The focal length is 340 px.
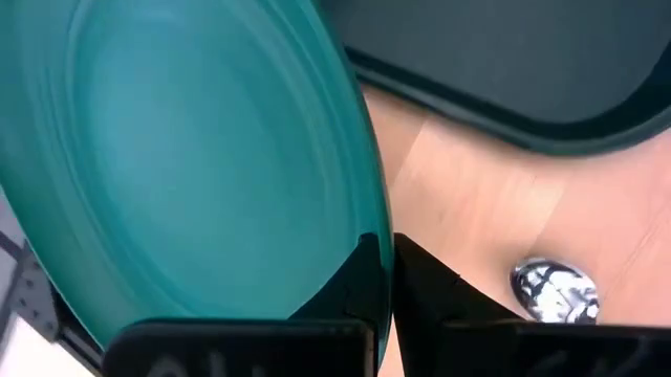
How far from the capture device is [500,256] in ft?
0.726

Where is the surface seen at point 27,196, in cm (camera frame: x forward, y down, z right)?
(18.8, 0.2, -17.4)

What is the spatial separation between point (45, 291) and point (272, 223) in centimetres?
27.9

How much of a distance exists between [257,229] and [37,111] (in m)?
0.148

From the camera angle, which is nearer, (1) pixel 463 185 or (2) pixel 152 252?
(2) pixel 152 252

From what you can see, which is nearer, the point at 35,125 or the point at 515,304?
the point at 35,125

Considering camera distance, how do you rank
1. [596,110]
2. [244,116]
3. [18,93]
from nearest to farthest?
[244,116], [18,93], [596,110]

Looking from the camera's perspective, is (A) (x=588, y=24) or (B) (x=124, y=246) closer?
(B) (x=124, y=246)

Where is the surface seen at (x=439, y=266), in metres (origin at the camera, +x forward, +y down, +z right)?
(0.080, 0.018, 0.024)

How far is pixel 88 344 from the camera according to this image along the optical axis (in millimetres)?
281

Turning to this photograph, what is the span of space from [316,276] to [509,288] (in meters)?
0.148

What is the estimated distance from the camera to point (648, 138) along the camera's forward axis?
0.186 m

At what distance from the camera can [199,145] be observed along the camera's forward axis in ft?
0.507

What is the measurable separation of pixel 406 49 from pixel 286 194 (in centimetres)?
16.0

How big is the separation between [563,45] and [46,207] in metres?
0.327

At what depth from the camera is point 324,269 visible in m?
0.135

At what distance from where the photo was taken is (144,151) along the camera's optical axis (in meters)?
0.171

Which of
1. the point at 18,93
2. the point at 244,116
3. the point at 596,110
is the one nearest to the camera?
the point at 244,116

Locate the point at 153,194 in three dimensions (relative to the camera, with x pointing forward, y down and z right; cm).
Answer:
(17.5, 0.1, -9.6)

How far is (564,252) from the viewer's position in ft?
0.695

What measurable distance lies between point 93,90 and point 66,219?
7.7cm

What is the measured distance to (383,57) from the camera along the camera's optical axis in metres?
0.246

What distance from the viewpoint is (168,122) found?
0.158m
